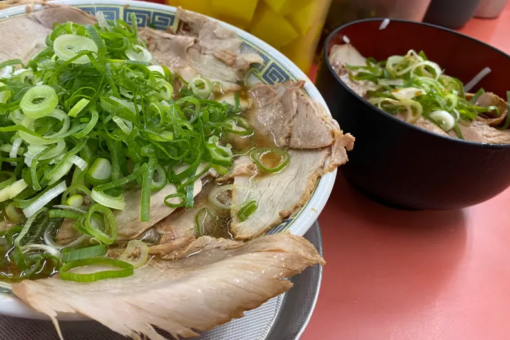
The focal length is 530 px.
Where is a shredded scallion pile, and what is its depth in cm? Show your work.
Position in the image: (421, 91)
Opposite edges: (347, 65), (508, 122)
Apparent size = √((508 - 347)² + (122 - 65)²) = 171 px
Physical size ≈ 10.1 cm
Distance = focal length × physical size / apparent size = 530 × 10.1 / 171 = 31.3 cm
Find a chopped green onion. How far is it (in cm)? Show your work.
Position in the image: (96, 276)
Opposite edges: (60, 272), (132, 267)
Apparent size = √((132 - 60)² + (272 - 267)²) = 72 px
Physical size ≈ 2.9 cm
Distance = focal length × physical size / apparent size = 530 × 2.9 / 72 = 21.3 cm
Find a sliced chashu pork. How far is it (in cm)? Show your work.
Position in the image: (179, 290)
Opposite edges: (38, 310), (323, 261)
Apparent size = √((323 - 38)² + (310 - 261)²) = 289 px
Physical size ≈ 10.9 cm
Distance = focal length × physical size / apparent size = 530 × 10.9 / 289 = 20.0 cm
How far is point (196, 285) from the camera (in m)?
0.200
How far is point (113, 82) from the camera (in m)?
0.258
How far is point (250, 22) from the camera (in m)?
0.336
